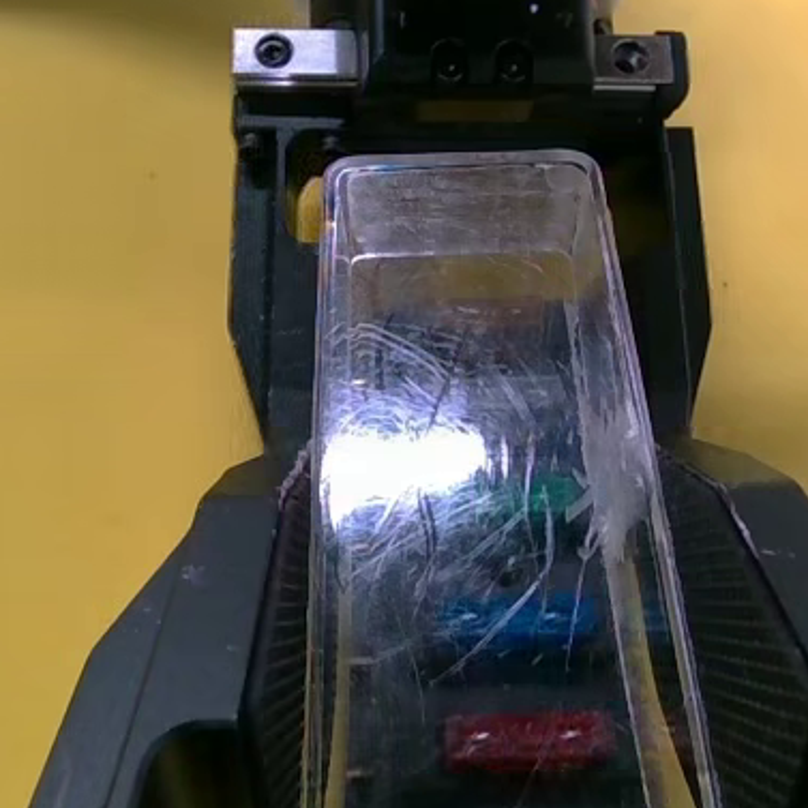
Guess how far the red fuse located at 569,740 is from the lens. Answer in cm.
8.0 centimetres

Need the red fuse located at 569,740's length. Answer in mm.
16 millimetres

